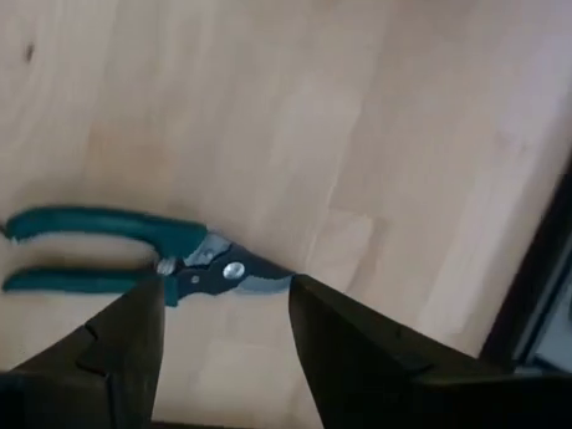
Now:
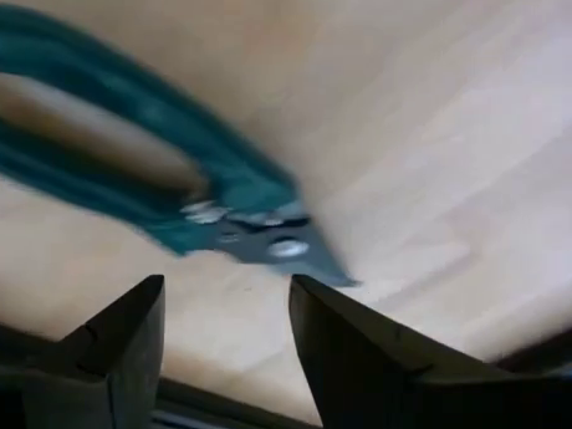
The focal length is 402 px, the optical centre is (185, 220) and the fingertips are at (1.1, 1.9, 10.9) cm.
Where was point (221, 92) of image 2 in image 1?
[144, 204]
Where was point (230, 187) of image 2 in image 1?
[164, 243]
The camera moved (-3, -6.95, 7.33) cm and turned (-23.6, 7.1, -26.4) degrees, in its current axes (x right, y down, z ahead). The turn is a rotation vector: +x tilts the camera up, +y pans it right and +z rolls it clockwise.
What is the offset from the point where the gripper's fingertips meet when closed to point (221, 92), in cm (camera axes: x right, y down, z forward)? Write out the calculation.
In image 1: (144, 204)
Lens distortion: small
Corrected for the turn = (144, 204) rotated by (23.6, -7.1, 26.4) degrees = (141, -4)
Shift in y = -4 − 92 = -96 px
Pixels from centre = -4 − 220 = -224 px
Depth = (focal length × move down − pixels from centre × move ahead) / shift = (402 × (-6.95) − (-224) × 7.33) / (-96) = (-2793.9 − (-1641.92)) / (-96) = -1151.98 / (-96) = 12.0 cm
Right of the camera = (x − centre x) × depth / focal length = (221 − 185) × 12.0 / 402 = 1.1 cm
Down from the camera = (y − centre y) × depth / focal length = (92 − 220) × 12.0 / 402 = -3.8 cm
Offset = (right, down, depth) − fingertips = (1.1, -3.8, 12.0) − (1.1, 1.9, 10.9) = (0.0, -5.7, 1.1) cm
Between the fingers? no
